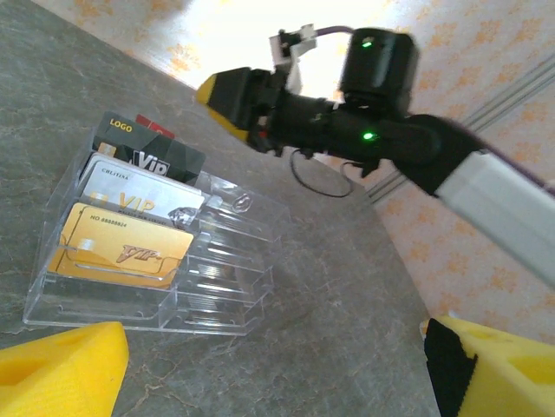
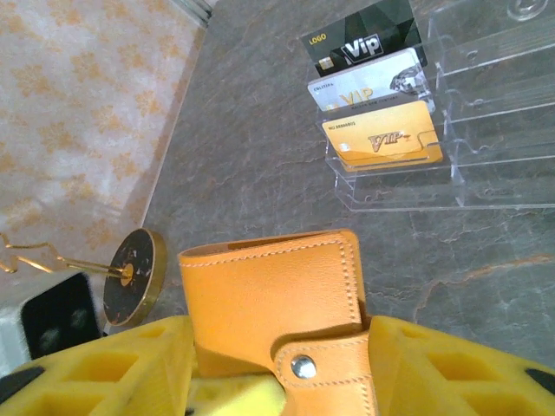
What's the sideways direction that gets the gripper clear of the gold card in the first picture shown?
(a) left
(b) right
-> b
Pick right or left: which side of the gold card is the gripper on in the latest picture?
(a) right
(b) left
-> b
